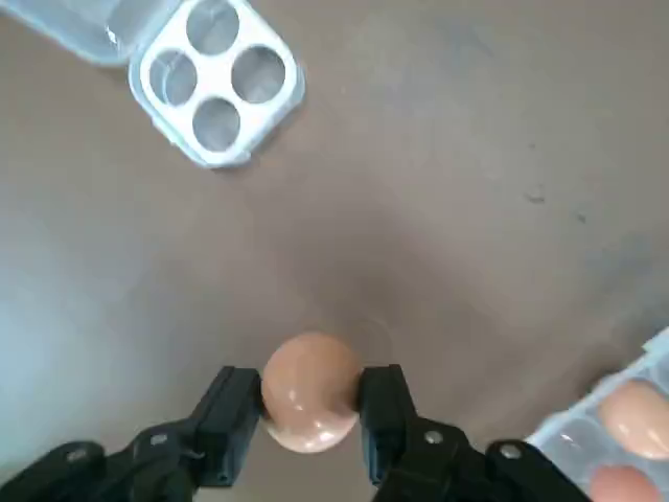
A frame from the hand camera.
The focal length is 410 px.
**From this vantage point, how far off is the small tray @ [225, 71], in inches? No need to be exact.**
11

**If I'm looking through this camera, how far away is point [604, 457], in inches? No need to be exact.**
11

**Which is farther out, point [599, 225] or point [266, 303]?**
point [266, 303]

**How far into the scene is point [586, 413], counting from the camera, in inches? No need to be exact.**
11

